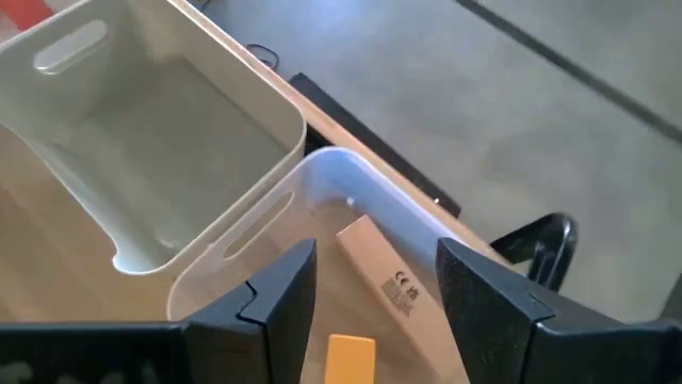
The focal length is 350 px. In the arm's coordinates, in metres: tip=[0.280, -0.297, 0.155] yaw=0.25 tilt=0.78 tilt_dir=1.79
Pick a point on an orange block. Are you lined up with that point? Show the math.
Orange block: pixel (350, 357)
Going straight down, the gripper lands at: (354, 306)
Offset right in the picture ~ -0.005 m
Offset up in the picture ~ -0.034 m
Picture right, in the arm's axes = (cos(yaw), sin(yaw)) = (cos(0.25), sin(0.25)) = (0.969, 0.247)
Picture up, in the arm's axes = (-sin(yaw), cos(yaw)) = (-0.247, 0.969)
Move = offset right * picture right + offset up * picture up = -0.005 * (0.969, 0.247) + (-0.034) * (-0.247, 0.969) = (0.004, -0.034) m
Target = tip + move = (0.280, -0.297) + (0.004, -0.034) = (0.284, -0.331) m
Distance to move = sqrt(0.004**2 + (-0.034)**2) = 0.034 m
Lined up (within 0.02 m)? 0.034 >= 0.02, so no
